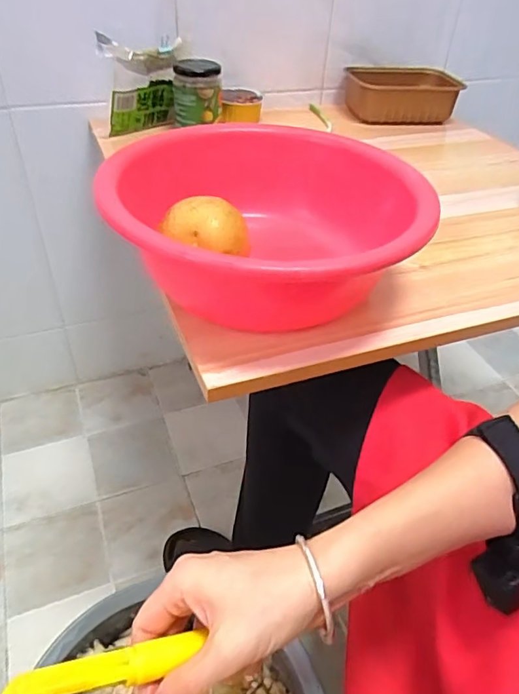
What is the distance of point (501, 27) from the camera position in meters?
1.174

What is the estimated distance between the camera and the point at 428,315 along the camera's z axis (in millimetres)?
450

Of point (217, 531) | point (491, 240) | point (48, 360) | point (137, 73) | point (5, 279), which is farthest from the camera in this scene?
point (48, 360)

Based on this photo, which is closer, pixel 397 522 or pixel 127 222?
pixel 397 522

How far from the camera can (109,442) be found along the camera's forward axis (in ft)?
3.333

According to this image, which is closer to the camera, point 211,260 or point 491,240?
point 211,260

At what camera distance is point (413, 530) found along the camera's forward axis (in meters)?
0.287

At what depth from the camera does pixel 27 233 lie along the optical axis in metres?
0.922

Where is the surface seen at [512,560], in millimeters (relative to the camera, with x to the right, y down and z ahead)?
(157, 132, 315)

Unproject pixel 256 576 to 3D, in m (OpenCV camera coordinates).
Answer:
(-0.002, 0.120, 0.266)

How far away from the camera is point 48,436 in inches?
40.03

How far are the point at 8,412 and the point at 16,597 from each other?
402mm

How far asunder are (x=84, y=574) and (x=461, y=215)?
30.09 inches

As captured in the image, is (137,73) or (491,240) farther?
(137,73)

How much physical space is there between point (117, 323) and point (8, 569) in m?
0.505

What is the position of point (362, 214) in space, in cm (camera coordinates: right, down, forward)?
(10.3, -13.2, 50.7)

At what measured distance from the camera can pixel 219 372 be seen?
37.8cm

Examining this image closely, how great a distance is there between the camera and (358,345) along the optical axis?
41.1 centimetres

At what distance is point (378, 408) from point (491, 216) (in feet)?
1.011

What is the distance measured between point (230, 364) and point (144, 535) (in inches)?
23.21

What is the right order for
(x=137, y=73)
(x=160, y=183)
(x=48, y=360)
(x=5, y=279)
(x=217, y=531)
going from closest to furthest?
1. (x=160, y=183)
2. (x=137, y=73)
3. (x=217, y=531)
4. (x=5, y=279)
5. (x=48, y=360)

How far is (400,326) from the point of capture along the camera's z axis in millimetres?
438

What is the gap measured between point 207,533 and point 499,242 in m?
0.626
